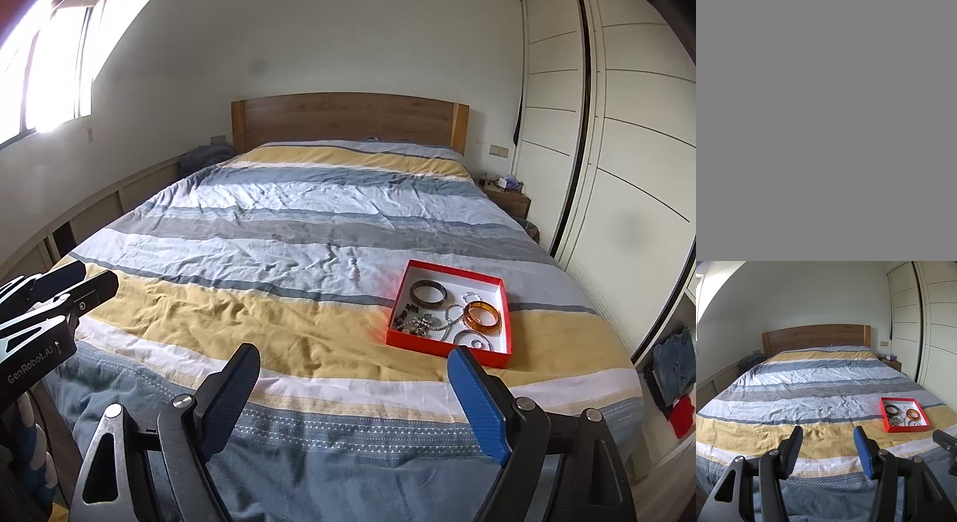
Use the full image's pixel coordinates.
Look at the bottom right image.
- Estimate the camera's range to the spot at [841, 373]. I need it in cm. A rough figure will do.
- Somewhere near 102 cm.
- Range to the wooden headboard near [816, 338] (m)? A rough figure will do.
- The depth is 1.89 m.
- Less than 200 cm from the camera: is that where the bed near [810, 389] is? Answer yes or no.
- yes
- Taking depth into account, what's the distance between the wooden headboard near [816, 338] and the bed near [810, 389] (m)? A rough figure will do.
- That's roughly 1.42 m.
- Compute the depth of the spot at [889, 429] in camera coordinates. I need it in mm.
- The depth is 407 mm.
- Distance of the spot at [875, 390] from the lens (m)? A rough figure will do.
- About 0.71 m from the camera.
